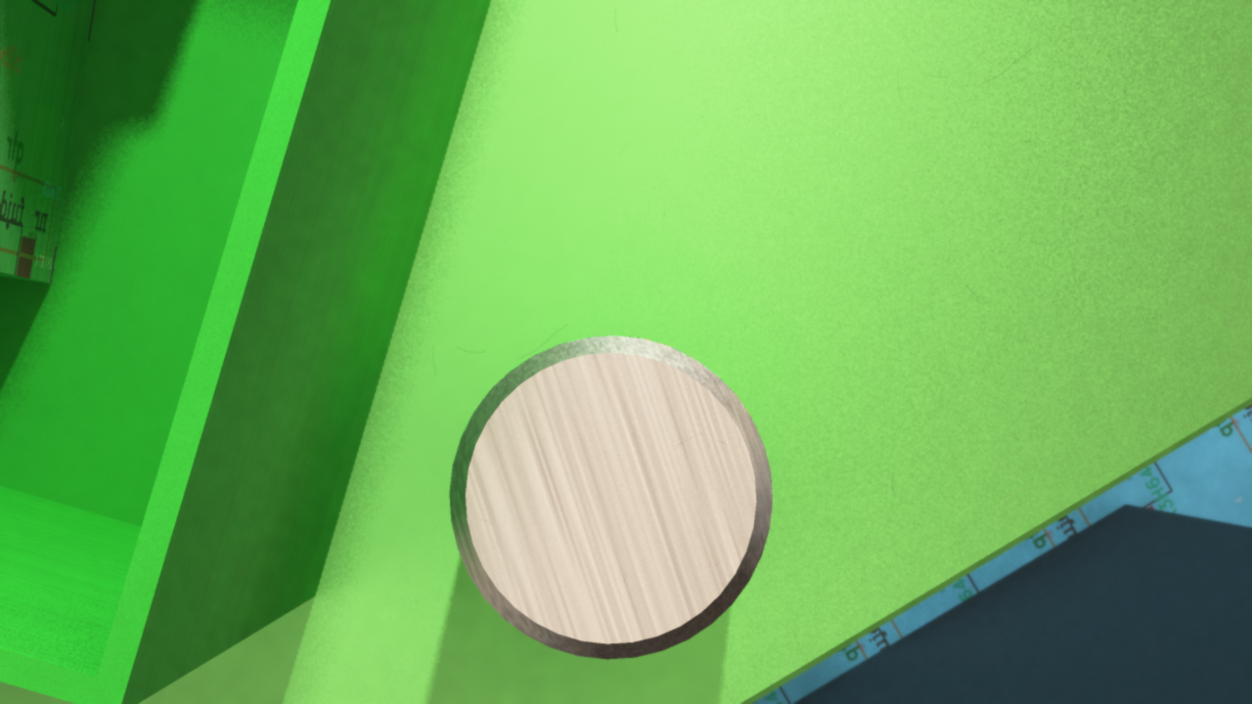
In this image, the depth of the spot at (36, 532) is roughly 0.489 m.
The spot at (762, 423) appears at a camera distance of 0.562 m.
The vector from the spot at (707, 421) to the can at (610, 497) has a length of 0.028 m.
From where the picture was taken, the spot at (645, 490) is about 0.451 m away.
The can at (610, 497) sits 0.451 m from the camera.
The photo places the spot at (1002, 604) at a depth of 1.408 m.
